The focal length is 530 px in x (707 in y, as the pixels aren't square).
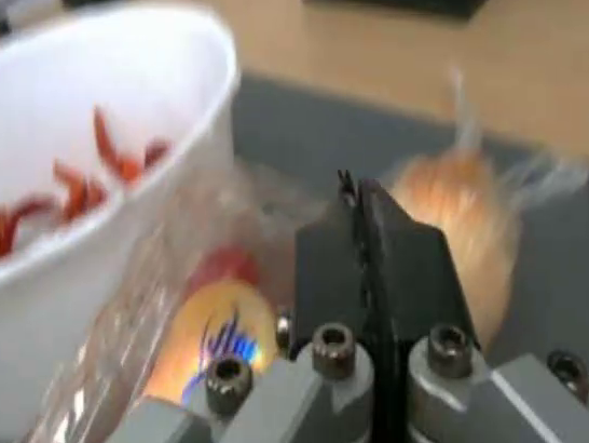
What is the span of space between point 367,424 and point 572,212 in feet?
0.829

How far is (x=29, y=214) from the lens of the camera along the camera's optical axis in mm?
363

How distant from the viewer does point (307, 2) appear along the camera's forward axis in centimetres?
58.4

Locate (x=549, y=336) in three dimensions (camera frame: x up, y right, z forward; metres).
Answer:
(-0.041, 0.122, 0.246)

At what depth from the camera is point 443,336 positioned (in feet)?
0.302

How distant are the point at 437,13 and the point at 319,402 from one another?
47.5cm

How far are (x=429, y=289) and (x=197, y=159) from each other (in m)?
0.163

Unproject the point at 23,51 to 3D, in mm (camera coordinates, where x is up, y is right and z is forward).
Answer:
(92, -195, 380)

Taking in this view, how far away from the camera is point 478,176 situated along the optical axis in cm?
24.7

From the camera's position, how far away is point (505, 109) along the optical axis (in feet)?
1.252

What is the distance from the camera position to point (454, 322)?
0.322 ft

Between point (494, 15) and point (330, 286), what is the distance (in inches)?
17.44

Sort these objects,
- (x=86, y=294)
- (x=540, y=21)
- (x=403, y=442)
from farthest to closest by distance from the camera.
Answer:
(x=540, y=21) → (x=86, y=294) → (x=403, y=442)

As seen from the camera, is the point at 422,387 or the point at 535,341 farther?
the point at 535,341

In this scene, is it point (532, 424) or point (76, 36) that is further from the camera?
point (76, 36)

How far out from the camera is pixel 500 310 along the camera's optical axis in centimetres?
23.7

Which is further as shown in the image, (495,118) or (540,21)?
(540,21)

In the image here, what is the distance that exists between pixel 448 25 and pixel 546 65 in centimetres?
10.5

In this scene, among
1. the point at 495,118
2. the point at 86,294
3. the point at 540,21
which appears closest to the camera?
the point at 86,294

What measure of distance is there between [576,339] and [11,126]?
0.374 m

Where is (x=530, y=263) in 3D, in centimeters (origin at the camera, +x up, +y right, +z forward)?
(-1.7, 12.6, 27.6)

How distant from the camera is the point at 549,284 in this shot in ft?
0.871

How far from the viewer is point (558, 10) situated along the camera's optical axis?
1.523ft
